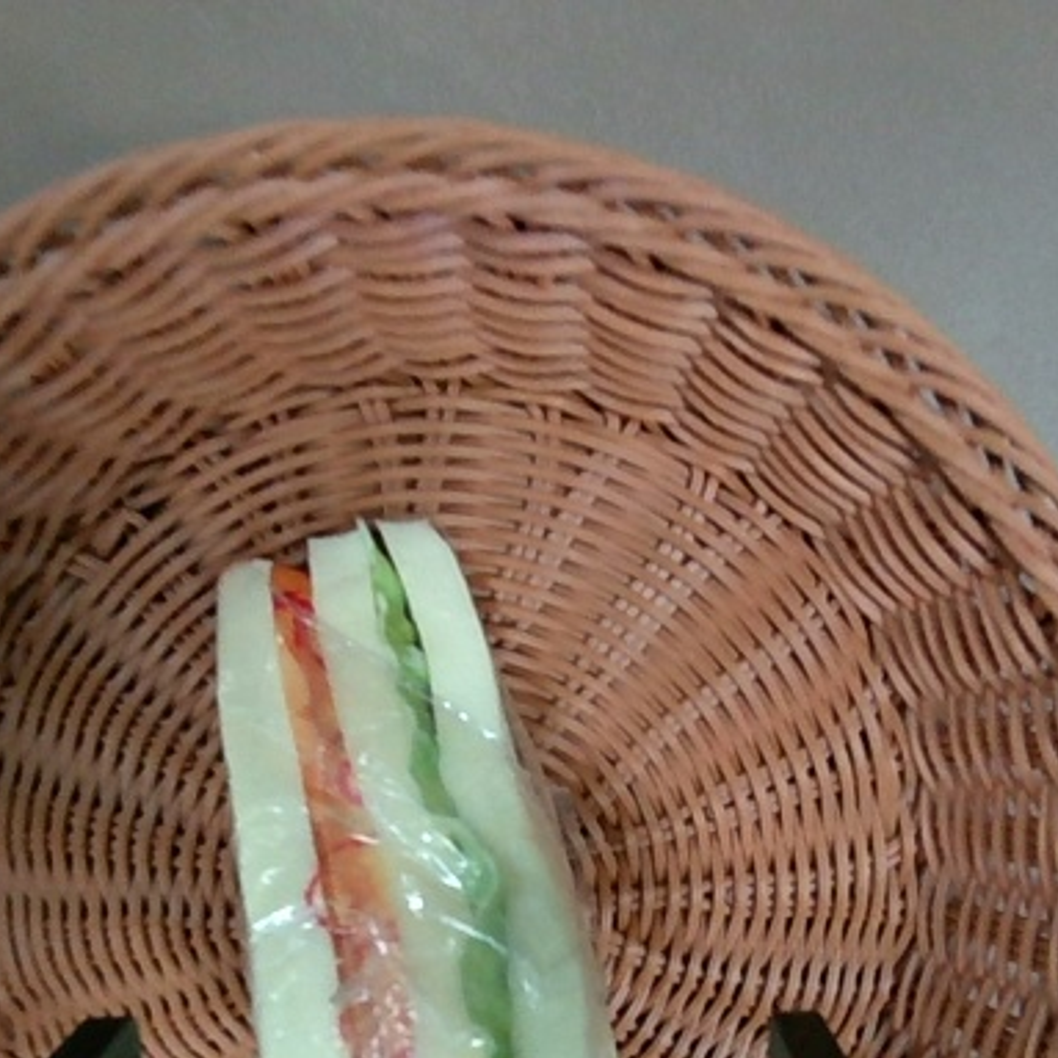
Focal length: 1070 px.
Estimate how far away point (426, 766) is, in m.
0.18
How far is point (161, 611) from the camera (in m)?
0.23
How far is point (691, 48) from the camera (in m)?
0.22
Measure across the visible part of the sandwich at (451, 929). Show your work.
Physical span ~ 5.0 cm
Opposite edges: (251, 952), (577, 916)
Apparent span = sqrt((577 - 251)**2 + (952 - 916)**2) = 328 px
